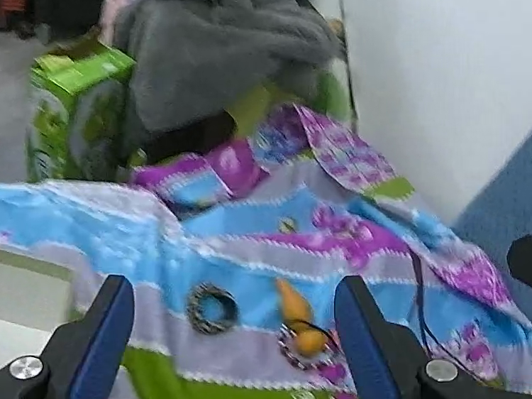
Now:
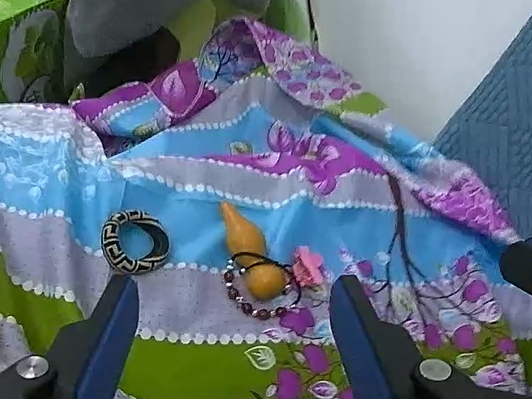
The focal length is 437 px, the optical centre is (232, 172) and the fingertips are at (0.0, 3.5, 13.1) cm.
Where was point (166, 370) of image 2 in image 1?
out of view
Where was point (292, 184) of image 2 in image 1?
[333, 262]
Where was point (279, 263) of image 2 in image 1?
[321, 329]
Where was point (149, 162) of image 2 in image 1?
[220, 243]
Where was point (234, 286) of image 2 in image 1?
[285, 345]
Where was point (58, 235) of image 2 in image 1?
[153, 302]
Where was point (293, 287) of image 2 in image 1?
[330, 346]
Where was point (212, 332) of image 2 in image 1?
[268, 380]
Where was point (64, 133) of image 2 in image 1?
[151, 215]
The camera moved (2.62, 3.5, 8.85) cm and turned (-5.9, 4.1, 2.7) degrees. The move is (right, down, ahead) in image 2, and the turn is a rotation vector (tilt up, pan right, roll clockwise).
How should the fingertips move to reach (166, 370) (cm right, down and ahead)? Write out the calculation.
In image 1: out of view, so can't triangulate
Depth ~ 24.8 cm
Right of the camera ~ -4.1 cm
Down from the camera ~ 12.2 cm
Offset = (right, down, depth) - fingertips = (-4.1, 12.2, 24.8) - (0.0, 3.5, 13.1) = (-4.1, 8.7, 11.7) cm
Between the fingers? no
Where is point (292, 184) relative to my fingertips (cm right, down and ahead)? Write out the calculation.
In image 1: (333, 262)
Lens distortion: too large to triangulate
Depth ~ 39.0 cm
Right of the camera = (x - centre x) * depth / focal length = (292 - 232) * 39.0 / 437 = 5.4 cm
Down from the camera = (y - centre y) * depth / focal length = (184 - 172) * 39.0 / 437 = 1.1 cm
Offset = (right, down, depth) - fingertips = (5.4, 1.1, 39.0) - (0.0, 3.5, 13.1) = (5.4, -2.4, 25.9) cm
Between the fingers? no
